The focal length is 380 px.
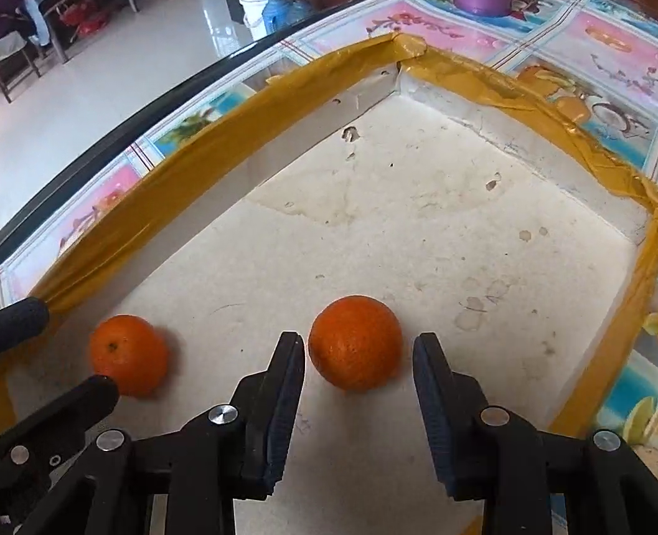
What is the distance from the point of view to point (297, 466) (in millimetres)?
134

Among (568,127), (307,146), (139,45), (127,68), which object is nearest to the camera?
(568,127)

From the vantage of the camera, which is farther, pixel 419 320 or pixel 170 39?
pixel 170 39

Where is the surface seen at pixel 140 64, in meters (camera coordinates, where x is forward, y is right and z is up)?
(1.993, -1.241, 1.274)

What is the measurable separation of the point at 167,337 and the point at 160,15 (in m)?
3.397

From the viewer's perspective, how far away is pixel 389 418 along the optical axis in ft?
0.457

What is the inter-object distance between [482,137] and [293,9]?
1453 millimetres

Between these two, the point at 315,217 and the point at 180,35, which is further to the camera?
the point at 180,35

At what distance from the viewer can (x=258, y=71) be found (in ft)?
0.876

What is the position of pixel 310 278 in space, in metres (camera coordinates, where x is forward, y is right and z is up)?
(0.174, -0.008, -0.005)

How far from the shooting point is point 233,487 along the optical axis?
6.8 cm

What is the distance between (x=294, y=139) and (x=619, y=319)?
0.593ft

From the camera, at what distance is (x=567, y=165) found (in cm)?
16.5

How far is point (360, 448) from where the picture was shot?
135 millimetres

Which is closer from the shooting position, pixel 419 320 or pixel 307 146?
pixel 419 320

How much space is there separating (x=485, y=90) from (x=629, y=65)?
0.230m

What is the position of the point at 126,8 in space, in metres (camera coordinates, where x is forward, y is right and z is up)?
(2.798, -2.115, 2.546)

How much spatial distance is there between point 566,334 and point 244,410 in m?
0.135

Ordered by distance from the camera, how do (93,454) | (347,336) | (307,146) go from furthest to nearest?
(307,146) → (347,336) → (93,454)

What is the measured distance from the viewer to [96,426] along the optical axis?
0.483ft

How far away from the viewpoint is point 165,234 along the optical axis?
0.180m

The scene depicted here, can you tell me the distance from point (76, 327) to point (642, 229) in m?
0.290

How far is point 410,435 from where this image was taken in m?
0.135
